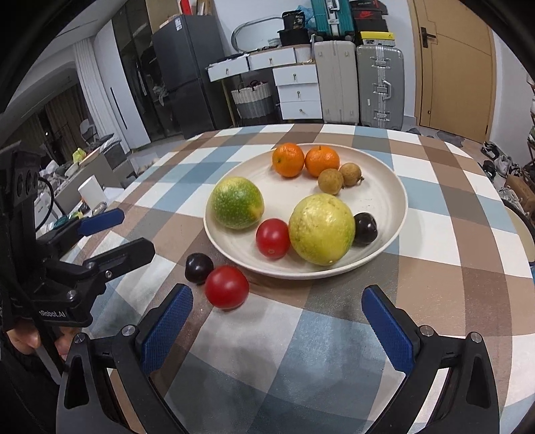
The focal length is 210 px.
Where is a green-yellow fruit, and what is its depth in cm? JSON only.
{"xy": [236, 201], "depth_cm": 18.6}
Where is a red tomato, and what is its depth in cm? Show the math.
Pixel: (272, 234)
Edges: (269, 219), (275, 258)
Apparent size = √((275 - 269)² + (258 - 219)²) = 39 px
True size ≈ 3.4 cm
Depth = focal length × true size / apparent size = 210 × 3.4 / 39 = 18.3 cm
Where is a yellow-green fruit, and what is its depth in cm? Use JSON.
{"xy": [322, 222], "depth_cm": 14.1}
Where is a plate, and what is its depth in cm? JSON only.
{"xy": [381, 195], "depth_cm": 21.4}
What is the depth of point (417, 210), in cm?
19.9
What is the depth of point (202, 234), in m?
0.234
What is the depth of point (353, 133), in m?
0.372
